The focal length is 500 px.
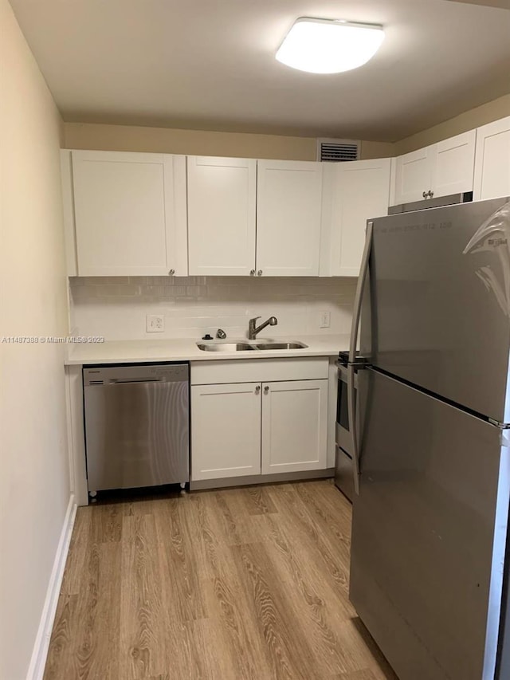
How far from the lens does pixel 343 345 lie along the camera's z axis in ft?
11.3

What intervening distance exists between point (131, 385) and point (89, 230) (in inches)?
39.0

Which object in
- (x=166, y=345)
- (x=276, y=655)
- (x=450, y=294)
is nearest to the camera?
(x=450, y=294)

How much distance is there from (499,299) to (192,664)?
1.69 metres

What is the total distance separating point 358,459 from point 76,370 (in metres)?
1.73

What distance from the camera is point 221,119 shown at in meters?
3.15

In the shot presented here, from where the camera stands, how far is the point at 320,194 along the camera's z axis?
3365 mm

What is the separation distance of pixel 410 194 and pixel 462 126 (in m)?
0.47

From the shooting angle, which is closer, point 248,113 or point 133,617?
point 133,617

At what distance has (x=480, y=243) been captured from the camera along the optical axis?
129cm

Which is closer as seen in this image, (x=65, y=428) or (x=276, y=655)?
(x=276, y=655)

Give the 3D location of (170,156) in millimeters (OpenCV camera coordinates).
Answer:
(-528, -1151, 3127)

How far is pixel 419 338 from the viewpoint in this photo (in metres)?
1.58

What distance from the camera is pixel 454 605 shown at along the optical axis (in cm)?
143

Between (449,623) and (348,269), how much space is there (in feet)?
7.72

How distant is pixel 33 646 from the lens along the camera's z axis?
5.70ft

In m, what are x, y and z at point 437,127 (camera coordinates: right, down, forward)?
(1.17, -1.36, 3.20)

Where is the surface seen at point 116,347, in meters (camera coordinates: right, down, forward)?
(-0.90, 0.05, 3.25)

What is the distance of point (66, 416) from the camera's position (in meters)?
2.88

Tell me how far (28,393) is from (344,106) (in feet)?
7.55

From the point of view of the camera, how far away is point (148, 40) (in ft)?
6.68

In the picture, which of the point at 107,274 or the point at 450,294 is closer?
the point at 450,294

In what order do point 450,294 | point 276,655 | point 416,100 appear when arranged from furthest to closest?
point 416,100, point 276,655, point 450,294
